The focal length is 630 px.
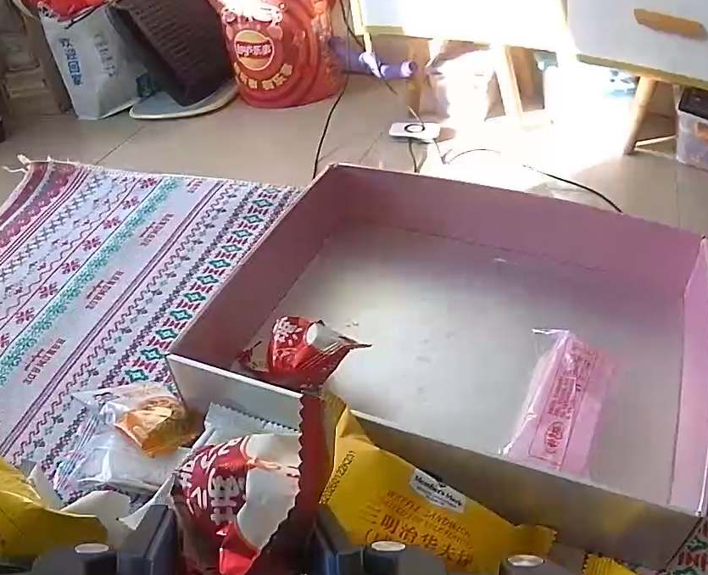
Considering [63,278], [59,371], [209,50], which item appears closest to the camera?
[59,371]

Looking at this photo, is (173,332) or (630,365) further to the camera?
(173,332)

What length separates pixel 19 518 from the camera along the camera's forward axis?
0.502 ft

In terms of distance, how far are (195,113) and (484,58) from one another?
2.206 ft

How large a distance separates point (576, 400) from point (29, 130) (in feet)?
5.599

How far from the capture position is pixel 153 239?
1.497ft

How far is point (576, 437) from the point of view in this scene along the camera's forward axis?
25.8cm

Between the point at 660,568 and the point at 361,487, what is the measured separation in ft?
0.470

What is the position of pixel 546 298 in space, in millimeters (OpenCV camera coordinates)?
(117, 4, 373)

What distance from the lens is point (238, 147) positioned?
128.7cm

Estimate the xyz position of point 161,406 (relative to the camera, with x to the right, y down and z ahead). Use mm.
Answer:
(-95, 59, 300)

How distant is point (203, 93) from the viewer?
1453mm

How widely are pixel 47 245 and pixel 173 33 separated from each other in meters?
1.100

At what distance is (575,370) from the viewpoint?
28.9 centimetres

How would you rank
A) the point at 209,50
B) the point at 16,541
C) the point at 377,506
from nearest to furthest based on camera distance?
1. the point at 16,541
2. the point at 377,506
3. the point at 209,50

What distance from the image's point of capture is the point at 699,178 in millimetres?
1086

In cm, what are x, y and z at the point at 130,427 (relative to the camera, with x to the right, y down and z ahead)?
(-10.7, 6.6, 28.4)

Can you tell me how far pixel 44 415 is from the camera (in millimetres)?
331

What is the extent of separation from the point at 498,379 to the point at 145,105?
1401mm

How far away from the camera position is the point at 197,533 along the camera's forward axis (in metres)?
0.120

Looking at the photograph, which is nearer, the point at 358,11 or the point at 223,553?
the point at 223,553

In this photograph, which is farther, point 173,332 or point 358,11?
point 358,11

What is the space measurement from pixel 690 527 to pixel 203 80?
4.750 feet
